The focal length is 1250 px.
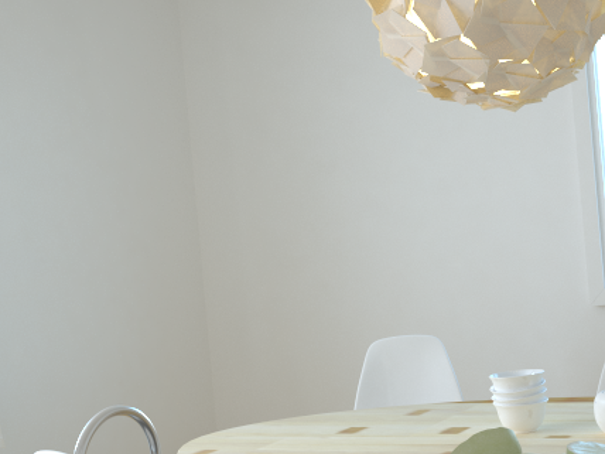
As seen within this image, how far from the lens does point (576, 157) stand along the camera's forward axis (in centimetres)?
484

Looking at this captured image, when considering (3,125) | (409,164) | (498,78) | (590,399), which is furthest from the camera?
(409,164)

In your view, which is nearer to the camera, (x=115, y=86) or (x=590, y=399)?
(x=590, y=399)

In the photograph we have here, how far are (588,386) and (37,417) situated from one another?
2.13 metres

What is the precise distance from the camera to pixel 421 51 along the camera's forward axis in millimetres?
3010

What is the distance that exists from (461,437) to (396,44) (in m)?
1.07

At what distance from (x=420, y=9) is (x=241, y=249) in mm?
2890

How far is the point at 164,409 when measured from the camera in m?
5.57

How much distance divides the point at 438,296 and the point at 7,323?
5.56 ft

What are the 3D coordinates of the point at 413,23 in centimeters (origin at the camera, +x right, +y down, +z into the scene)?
(26, -48, 295)

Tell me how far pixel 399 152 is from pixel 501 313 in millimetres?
807

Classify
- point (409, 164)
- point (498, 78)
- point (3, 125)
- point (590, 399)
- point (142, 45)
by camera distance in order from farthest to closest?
1. point (142, 45)
2. point (409, 164)
3. point (3, 125)
4. point (590, 399)
5. point (498, 78)

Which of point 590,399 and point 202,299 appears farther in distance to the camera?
point 202,299

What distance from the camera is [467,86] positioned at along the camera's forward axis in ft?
9.97

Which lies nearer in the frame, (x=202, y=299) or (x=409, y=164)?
(x=409, y=164)

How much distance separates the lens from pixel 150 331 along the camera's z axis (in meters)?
5.52

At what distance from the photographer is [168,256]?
5660 millimetres

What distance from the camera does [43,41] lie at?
510cm

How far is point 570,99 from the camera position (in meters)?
4.84

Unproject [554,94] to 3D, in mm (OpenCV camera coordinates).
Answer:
(996, -527, 4875)

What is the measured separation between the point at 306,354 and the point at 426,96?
127 centimetres

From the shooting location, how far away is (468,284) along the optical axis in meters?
5.13

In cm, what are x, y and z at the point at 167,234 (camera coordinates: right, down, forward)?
(-59, 3, 566)
